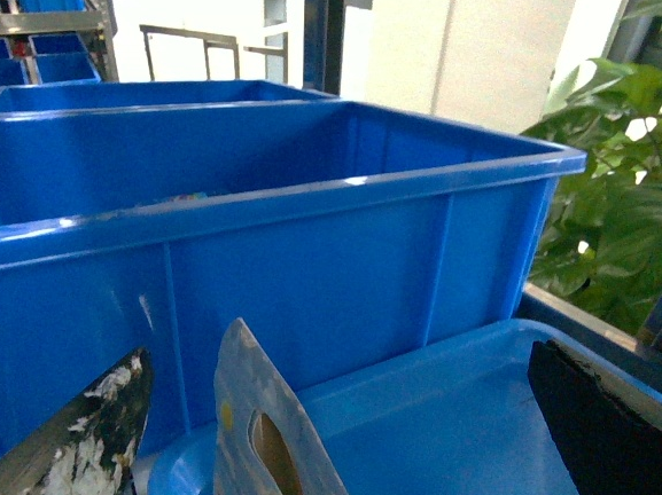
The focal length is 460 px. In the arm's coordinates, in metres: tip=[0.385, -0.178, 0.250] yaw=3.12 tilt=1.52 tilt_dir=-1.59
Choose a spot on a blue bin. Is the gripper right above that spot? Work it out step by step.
Blue bin: at (367, 234)
Going straight down, the gripper lands at: (336, 484)
Offset right in the image ~ 0.033 m
Offset up in the image ~ 0.191 m
Image right, in the arm's axes = (cos(yaw), sin(yaw)) = (cos(3.12), sin(3.12)) = (-1.000, 0.022)
Image up, in the arm's axes = (-sin(yaw), cos(yaw)) = (-0.022, -1.000)
Move = offset right * image right + offset up * image up = 0.033 * (-1.000, 0.022) + 0.191 * (-0.022, -1.000) = (-0.037, -0.190) m
Goal = tip + move = (0.385, -0.178) + (-0.037, -0.190) = (0.348, -0.368) m
Distance to move = sqrt((-0.037)**2 + (-0.190)**2) = 0.194 m
Lined up (within 0.02 m)? 0.194 >= 0.02, so no
